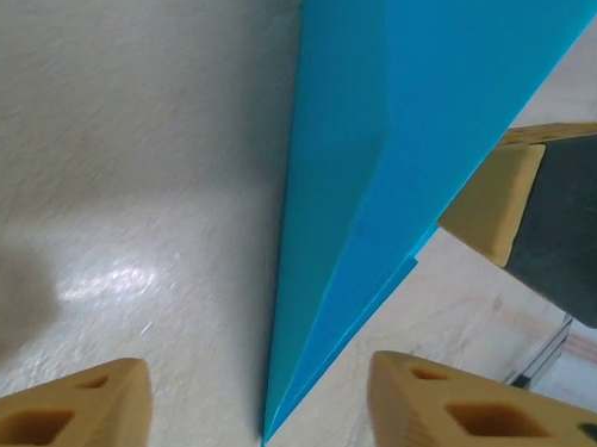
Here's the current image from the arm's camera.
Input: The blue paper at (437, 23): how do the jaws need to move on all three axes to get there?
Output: right by 36 mm; up by 64 mm; forward by 29 mm
